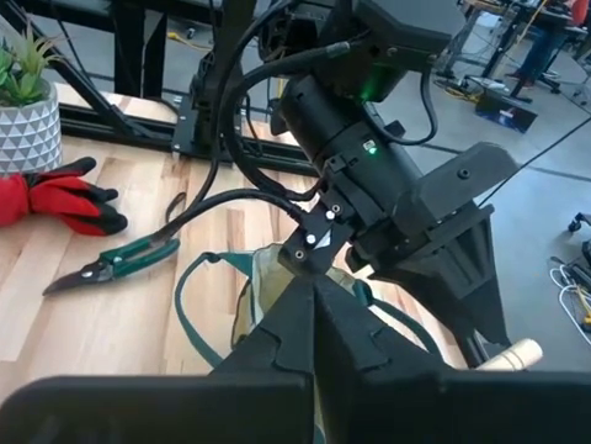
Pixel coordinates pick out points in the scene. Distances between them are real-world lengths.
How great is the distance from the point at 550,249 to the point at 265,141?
240.4 centimetres

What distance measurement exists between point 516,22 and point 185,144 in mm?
4445

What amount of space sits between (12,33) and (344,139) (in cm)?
50.6

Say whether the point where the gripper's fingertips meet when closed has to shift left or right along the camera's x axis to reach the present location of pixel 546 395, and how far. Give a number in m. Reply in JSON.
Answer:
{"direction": "right", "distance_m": 0.018}

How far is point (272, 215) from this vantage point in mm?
654

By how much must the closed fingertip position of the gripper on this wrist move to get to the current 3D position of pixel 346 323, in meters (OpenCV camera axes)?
(0.005, 0.000, -0.034)

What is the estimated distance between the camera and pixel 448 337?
1.847 feet

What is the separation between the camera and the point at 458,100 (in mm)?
4277

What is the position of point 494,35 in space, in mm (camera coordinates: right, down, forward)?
(2295, -2162, 4731)

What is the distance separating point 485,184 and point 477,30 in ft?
18.167

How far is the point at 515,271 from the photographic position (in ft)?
7.432

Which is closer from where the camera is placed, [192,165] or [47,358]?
[47,358]

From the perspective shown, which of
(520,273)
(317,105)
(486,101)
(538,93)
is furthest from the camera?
(538,93)

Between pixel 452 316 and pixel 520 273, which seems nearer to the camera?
pixel 452 316

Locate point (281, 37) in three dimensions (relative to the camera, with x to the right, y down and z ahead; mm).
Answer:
(-10, -129, 280)

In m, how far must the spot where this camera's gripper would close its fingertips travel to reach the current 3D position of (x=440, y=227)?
0.146

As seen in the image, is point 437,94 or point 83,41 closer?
point 83,41

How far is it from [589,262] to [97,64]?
338.8 centimetres

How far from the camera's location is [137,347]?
0.419m

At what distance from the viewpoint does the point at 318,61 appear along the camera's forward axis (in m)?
0.237

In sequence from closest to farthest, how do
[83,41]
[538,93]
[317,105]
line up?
[317,105]
[83,41]
[538,93]

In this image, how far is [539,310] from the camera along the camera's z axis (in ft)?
6.781

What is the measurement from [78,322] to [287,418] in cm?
46.1

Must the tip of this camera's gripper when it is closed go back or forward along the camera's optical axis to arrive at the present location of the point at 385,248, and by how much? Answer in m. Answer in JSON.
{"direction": "forward", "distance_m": 0.155}

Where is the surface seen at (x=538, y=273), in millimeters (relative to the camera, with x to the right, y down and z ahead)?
(1369, 288, 2316)

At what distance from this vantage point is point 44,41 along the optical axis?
0.528 metres

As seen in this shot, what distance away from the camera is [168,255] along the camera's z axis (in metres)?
0.507
